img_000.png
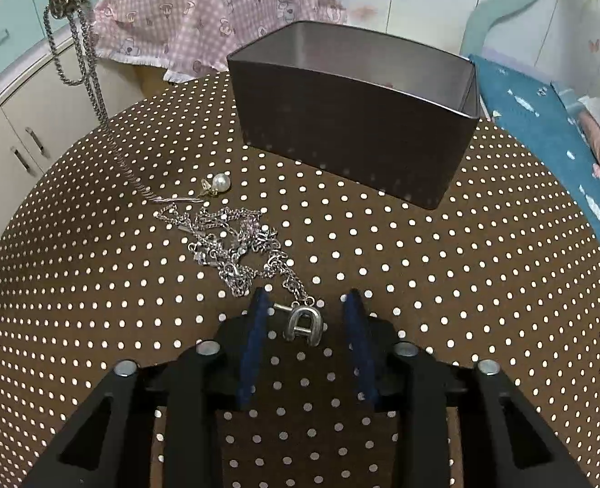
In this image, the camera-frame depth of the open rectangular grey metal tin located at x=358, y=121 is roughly 0.132 metres.
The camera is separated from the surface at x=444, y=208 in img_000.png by 0.157 metres.
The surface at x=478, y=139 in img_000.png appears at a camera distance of 0.192 metres.
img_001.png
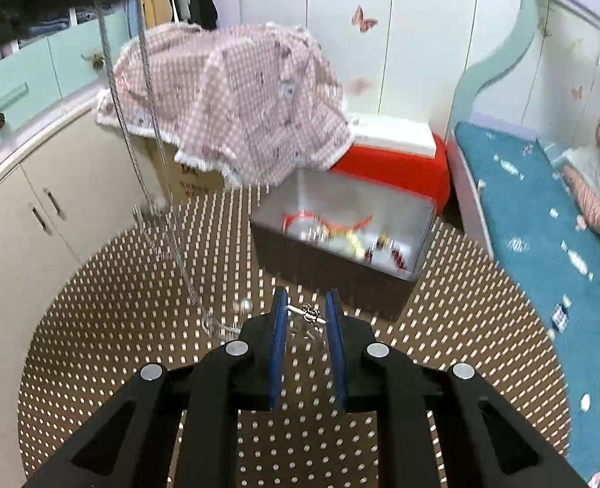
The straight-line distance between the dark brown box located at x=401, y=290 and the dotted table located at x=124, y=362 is 0.246 metres.
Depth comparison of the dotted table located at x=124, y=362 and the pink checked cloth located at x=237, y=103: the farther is the pink checked cloth.
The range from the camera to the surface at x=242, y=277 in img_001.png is 0.271 metres.
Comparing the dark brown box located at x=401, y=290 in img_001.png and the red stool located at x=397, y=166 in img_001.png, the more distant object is the red stool.
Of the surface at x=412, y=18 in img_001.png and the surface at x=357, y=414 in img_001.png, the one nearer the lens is the surface at x=357, y=414 in img_001.png.
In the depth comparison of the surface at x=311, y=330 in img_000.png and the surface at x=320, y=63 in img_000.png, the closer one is the surface at x=311, y=330 in img_000.png.
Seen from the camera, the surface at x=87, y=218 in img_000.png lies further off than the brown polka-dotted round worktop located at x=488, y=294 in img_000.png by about 0.037 metres.
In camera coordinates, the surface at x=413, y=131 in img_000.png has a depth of 0.120 metres.
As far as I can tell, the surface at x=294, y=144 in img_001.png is 1.106 metres from the camera.
